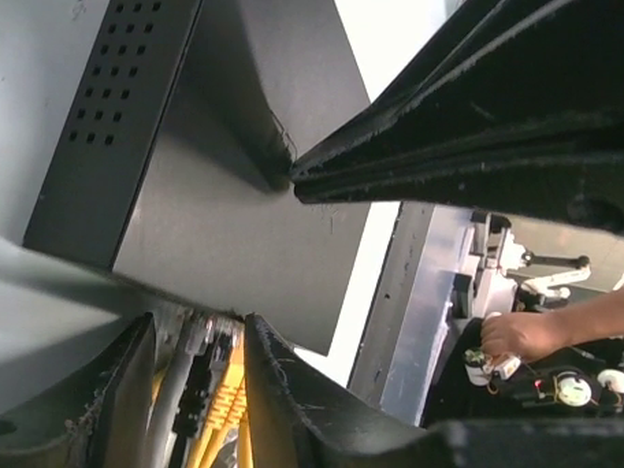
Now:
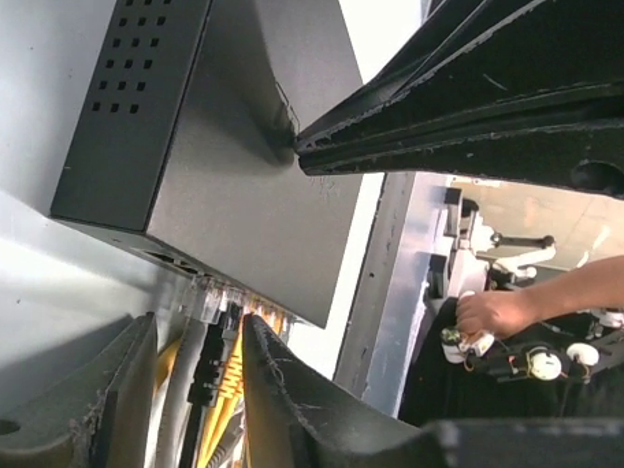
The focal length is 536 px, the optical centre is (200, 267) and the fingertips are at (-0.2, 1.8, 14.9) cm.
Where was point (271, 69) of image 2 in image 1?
[261, 98]
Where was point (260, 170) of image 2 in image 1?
[251, 198]
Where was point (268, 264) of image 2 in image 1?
[260, 292]
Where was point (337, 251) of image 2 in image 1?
[339, 280]
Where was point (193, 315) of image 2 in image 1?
[178, 345]
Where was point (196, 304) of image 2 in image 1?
[181, 333]
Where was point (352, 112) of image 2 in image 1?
[344, 140]
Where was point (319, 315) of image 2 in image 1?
[318, 346]
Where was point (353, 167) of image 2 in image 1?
[346, 196]
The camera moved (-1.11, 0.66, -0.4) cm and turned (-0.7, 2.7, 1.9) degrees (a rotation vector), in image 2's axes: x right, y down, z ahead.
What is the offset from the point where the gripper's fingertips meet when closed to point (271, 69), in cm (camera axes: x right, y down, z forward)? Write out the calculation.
Same point in image 1: (261, 98)
Lens distortion: small
With the camera's turn undone = (261, 98) rotated by (0.7, -2.7, -1.9) degrees = (230, 90)
Shift in x = 230 − 271 = -41 px
Pixels from centre = 230 − 200 = 30 px
Depth = (focal length × move right − pixels from centre × move ahead) / shift = (536 × (-1.11) − 30 × (-0.4)) / (-41) = (-594.96 − (-12)) / (-41) = -582.96 / (-41) = 14.2 cm
Right of the camera = (x − centre x) × depth / focal length = (271 − 200) × 14.2 / 536 = 1.9 cm
Down from the camera = (y − centre y) × depth / focal length = (69 − 267) × 14.2 / 536 = -5.2 cm
Offset = (right, down, depth) − fingertips = (1.9, -5.2, 14.2) − (-0.2, 1.8, 14.9) = (2.1, -7.0, -0.7) cm
Between the fingers? no
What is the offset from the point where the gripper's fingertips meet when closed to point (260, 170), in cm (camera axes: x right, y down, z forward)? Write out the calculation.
Same point in image 1: (251, 198)
Lens distortion: small
With the camera's turn undone = (251, 198) rotated by (0.7, -2.7, -1.9) degrees = (223, 190)
Shift in x = 223 − 260 = -37 px
Pixels from centre = 223 − 200 = 23 px
Depth = (focal length × move right − pixels from centre × move ahead) / shift = (536 × (-1.11) − 23 × (-0.4)) / (-37) = (-594.96 − (-9.2)) / (-37) = -585.76 / (-37) = 15.8 cm
Right of the camera = (x − centre x) × depth / focal length = (260 − 200) × 15.8 / 536 = 1.8 cm
Down from the camera = (y − centre y) × depth / focal length = (170 − 267) × 15.8 / 536 = -2.9 cm
Offset = (right, down, depth) − fingertips = (1.8, -2.9, 15.8) − (-0.2, 1.8, 14.9) = (2.0, -4.7, 0.9) cm
Between the fingers? no
